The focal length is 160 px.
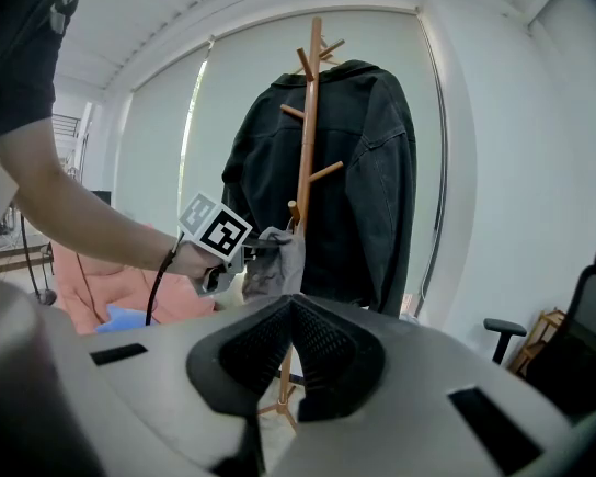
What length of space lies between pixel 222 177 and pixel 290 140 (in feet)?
0.747

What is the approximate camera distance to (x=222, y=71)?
866 millimetres

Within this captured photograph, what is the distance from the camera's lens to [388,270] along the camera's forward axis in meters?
0.300

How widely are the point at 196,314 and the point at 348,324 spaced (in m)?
0.951

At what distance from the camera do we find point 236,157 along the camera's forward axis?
1.420ft

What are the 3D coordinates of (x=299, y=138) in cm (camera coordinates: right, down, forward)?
(0.5, -26.3, 39.1)

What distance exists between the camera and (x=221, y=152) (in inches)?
38.27

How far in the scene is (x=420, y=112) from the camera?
63.9cm

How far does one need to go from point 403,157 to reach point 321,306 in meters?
0.314

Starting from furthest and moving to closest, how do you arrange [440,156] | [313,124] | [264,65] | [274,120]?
1. [264,65]
2. [440,156]
3. [274,120]
4. [313,124]

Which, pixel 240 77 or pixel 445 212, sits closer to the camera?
pixel 445 212

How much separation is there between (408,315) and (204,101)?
2128mm

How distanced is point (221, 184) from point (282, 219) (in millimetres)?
799

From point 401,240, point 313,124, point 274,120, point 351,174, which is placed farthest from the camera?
point 274,120

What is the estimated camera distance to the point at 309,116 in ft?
1.167

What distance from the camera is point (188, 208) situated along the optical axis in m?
0.216

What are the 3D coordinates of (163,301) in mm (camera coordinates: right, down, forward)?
(-759, 378, 775)

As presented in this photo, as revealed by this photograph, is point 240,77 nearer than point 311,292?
No

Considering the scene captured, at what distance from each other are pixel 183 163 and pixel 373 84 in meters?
1.407

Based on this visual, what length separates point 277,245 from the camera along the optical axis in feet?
1.137

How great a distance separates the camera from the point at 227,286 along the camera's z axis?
29.0 centimetres

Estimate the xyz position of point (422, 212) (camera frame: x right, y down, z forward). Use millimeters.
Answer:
(669, -126, 766)

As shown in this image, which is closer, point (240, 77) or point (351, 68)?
point (351, 68)
